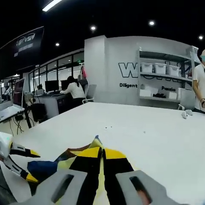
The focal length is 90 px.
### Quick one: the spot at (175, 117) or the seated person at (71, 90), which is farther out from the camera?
seated person at (71, 90)

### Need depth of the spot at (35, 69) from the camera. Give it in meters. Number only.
4.54

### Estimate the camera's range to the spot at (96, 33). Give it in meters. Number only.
2.41

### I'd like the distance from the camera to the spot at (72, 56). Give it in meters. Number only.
3.59

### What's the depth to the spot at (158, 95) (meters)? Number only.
1.89

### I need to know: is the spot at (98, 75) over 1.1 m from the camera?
Yes.

